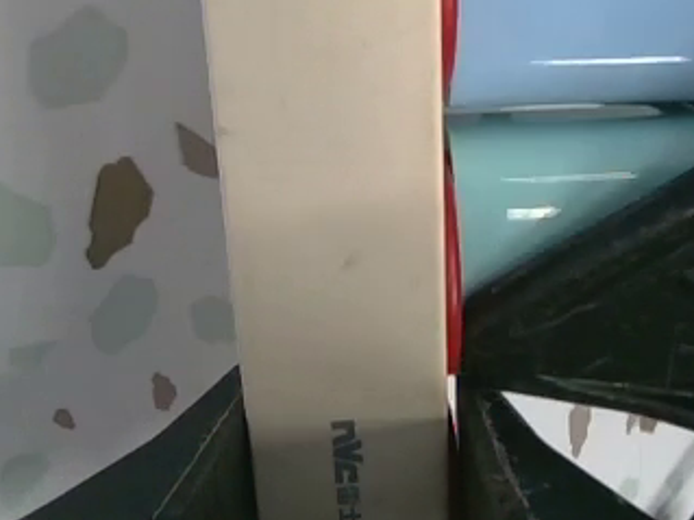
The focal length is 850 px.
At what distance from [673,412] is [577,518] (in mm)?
52

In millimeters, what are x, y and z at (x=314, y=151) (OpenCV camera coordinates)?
(-4, -13, 104)

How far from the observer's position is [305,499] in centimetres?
12.2

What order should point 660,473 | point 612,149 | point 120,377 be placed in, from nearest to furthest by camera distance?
1. point 612,149
2. point 120,377
3. point 660,473

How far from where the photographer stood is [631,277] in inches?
4.71

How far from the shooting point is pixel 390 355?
11.4cm

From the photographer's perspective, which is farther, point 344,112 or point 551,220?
point 551,220

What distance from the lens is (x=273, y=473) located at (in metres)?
0.120

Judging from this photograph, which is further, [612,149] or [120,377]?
[120,377]

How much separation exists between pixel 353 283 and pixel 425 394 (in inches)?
0.75

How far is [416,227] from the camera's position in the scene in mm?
107

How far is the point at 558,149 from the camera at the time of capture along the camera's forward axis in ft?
0.406

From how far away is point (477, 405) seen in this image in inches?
4.72

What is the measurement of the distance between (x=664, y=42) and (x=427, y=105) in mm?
40

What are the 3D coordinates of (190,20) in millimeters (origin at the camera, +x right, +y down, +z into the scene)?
(-29, -44, 159)

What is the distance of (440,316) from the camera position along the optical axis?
0.112 metres

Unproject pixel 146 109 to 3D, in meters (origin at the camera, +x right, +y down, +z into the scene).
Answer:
(-0.036, -0.027, 0.158)

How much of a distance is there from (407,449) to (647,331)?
0.128 feet

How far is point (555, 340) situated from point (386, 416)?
0.093 ft

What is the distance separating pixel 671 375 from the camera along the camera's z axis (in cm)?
12.5

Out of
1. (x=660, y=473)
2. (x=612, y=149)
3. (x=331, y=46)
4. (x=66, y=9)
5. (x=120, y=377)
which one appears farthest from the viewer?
(x=660, y=473)

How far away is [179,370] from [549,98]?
9.4 centimetres

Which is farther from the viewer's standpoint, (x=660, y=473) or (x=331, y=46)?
(x=660, y=473)
